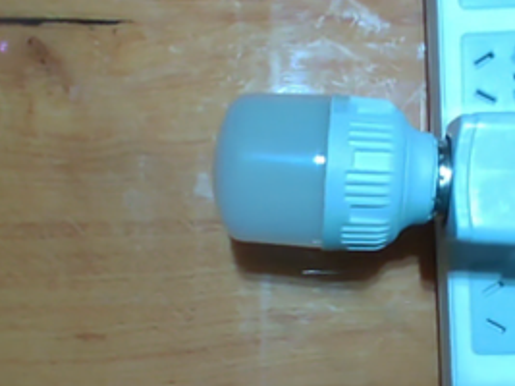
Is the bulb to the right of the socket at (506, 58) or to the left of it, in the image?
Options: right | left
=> left
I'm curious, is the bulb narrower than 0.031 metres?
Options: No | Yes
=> No
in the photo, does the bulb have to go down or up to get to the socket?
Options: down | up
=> up
